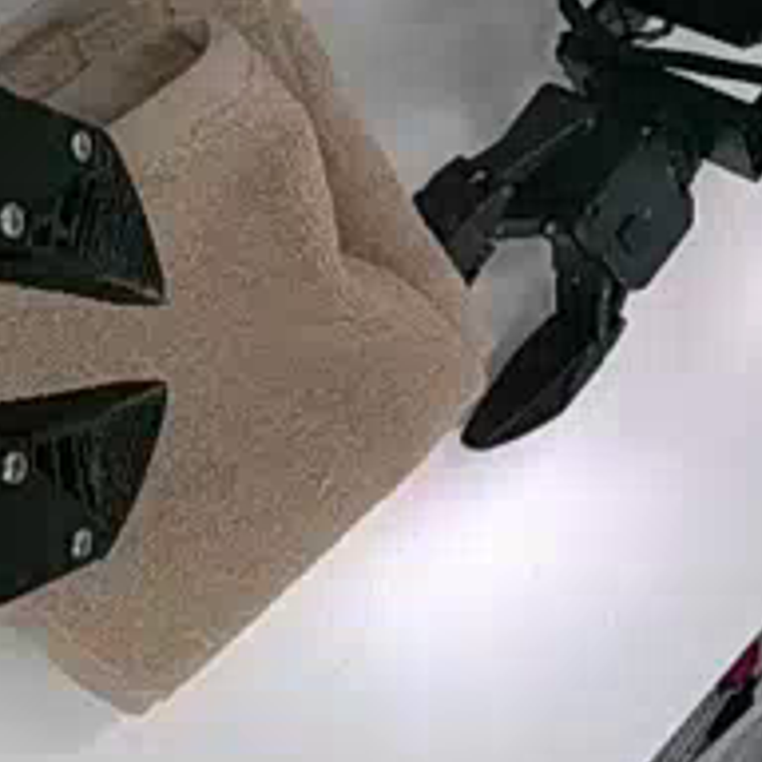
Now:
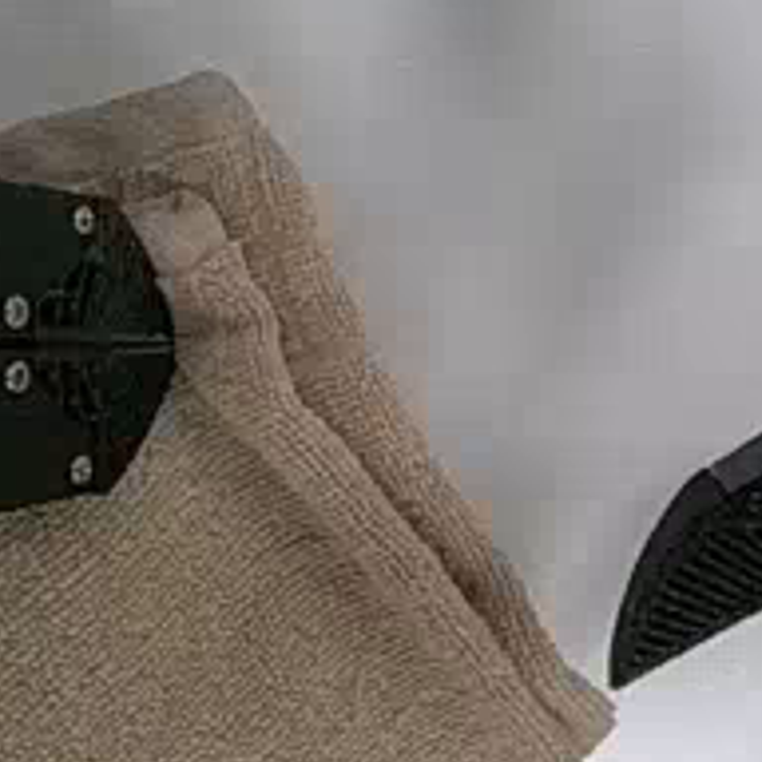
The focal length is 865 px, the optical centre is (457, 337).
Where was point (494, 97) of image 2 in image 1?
out of view
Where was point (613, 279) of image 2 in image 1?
out of view
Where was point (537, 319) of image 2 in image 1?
[432, 32]
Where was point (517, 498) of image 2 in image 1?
[434, 163]
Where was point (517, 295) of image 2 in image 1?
[416, 14]
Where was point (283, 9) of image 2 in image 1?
out of view
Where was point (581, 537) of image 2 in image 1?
hidden
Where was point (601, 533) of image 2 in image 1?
hidden
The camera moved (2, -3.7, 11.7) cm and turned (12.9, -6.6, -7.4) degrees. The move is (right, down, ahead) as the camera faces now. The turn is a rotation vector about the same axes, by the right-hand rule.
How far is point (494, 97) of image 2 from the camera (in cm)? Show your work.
In image 1: out of view, so can't triangulate
Depth by eye ≈ 25.6 cm
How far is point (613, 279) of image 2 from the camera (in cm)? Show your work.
In image 1: out of view, so can't triangulate
Depth by eye ≈ 28.2 cm
